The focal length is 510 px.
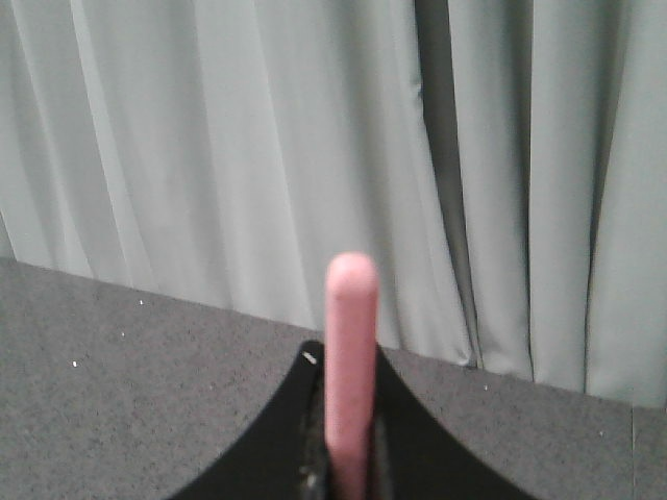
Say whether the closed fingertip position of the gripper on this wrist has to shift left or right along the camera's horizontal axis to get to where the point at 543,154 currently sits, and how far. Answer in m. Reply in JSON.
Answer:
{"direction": "right", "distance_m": 0.184}

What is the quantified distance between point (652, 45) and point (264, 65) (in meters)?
0.36

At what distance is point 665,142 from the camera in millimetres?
409

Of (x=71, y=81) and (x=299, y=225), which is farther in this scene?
(x=71, y=81)

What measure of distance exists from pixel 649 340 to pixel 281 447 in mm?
506

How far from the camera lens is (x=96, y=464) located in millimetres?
481

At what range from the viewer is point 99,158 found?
2.379 ft

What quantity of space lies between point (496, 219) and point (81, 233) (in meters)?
0.62

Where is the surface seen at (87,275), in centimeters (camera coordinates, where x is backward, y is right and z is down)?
(-84.1, -39.6, 6.1)

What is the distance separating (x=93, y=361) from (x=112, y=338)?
1.94 inches

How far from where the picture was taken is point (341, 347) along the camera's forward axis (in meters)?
0.08

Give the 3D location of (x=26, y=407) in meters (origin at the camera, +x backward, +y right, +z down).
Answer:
(-0.558, -0.327, 0.183)

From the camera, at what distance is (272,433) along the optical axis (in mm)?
76

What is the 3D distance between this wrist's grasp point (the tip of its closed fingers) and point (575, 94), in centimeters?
40.2

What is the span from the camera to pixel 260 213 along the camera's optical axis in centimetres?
63.5

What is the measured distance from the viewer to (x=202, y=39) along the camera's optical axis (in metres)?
0.57

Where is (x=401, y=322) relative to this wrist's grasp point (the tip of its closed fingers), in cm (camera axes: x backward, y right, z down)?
(-49.3, 8.2, 6.8)

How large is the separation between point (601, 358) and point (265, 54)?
0.45 meters

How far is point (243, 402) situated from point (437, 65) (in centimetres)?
39.0

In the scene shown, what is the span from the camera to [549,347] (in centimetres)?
52.3

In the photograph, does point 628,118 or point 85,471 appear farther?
point 85,471

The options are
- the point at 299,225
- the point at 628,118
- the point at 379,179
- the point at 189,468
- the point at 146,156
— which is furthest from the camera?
the point at 146,156

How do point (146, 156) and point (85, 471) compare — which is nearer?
point (85, 471)

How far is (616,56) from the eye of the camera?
42.3 centimetres

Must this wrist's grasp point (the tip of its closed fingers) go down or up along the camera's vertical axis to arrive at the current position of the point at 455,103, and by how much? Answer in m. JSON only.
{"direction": "up", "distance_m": 0.153}

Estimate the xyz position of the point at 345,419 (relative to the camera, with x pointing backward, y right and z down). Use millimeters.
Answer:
(-82, 2, 29)

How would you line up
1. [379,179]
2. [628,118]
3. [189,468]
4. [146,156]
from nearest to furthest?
[628,118], [189,468], [379,179], [146,156]
